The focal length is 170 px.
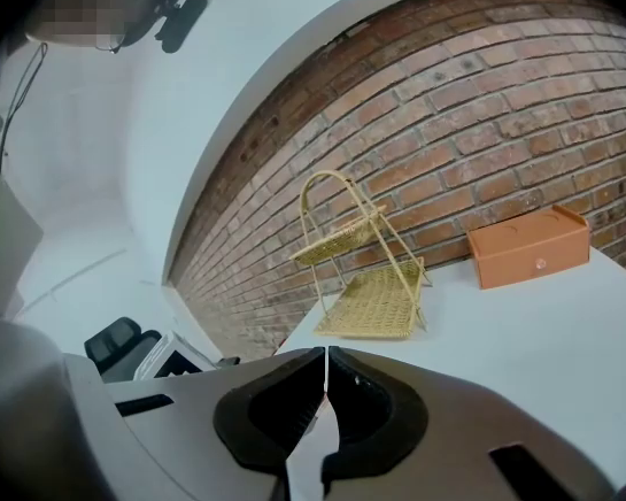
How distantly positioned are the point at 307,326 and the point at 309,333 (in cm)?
4.2

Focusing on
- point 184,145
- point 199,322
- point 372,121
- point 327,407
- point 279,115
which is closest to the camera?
point 327,407

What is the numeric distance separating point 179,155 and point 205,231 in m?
0.475

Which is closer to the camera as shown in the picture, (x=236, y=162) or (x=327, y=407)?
(x=327, y=407)

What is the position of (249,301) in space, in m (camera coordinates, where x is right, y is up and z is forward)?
(-0.382, -0.302, 0.988)

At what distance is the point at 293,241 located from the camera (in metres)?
0.642

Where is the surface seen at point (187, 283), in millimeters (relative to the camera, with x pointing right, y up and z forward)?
(-1294, -317, 1575)

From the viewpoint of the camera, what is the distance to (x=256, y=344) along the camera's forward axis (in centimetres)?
122.3

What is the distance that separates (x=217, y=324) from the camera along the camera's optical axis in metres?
1.560

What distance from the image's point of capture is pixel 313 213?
0.556 metres

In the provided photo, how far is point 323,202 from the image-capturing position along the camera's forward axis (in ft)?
1.724

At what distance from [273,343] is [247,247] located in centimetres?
67.8

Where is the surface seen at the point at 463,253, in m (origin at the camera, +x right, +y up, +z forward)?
(0.390, -0.001, 0.361)

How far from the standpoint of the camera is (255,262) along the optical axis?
807 millimetres

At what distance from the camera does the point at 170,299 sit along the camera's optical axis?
1.993 m

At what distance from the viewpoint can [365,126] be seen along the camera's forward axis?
38.5 centimetres

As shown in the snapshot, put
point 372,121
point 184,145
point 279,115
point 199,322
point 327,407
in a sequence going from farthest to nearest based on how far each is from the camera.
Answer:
1. point 199,322
2. point 184,145
3. point 279,115
4. point 372,121
5. point 327,407

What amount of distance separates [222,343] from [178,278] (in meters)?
0.907

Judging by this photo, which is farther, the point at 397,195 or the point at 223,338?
the point at 223,338

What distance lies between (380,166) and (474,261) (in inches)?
12.39

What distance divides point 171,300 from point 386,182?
2794 millimetres

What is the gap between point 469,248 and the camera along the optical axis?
0.349 m
